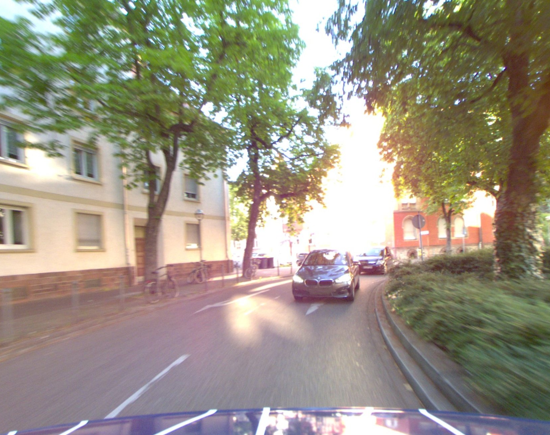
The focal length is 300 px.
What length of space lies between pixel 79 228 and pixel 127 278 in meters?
3.16

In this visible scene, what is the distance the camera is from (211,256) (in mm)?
19899

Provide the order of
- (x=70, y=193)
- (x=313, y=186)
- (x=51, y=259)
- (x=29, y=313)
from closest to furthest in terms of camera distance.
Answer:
(x=29, y=313) < (x=51, y=259) < (x=70, y=193) < (x=313, y=186)

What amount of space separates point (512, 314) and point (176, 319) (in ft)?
23.1

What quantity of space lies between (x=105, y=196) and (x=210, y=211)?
7295 millimetres

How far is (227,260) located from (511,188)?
17.0m

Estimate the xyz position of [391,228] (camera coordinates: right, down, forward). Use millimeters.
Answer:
(12670, 1273, 33720)

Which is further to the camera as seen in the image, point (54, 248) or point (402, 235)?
point (402, 235)

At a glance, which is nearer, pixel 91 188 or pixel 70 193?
pixel 70 193

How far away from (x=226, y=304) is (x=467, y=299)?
7033mm

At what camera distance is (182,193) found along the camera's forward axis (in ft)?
60.5

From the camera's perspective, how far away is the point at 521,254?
6370mm

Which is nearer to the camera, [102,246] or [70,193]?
[70,193]

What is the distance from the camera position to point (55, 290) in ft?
36.3

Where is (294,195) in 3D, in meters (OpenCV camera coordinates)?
(1.20, -1.34, 19.96)

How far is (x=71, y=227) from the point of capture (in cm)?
1215

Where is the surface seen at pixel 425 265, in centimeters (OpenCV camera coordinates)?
(554, 180, 1121)

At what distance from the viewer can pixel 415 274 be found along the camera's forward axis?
9364mm

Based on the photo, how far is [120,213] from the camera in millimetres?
14517

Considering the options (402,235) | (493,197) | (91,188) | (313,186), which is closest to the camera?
(493,197)

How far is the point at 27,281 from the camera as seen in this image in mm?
10224

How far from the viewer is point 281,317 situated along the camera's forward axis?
7.41 meters

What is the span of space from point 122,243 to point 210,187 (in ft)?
25.0
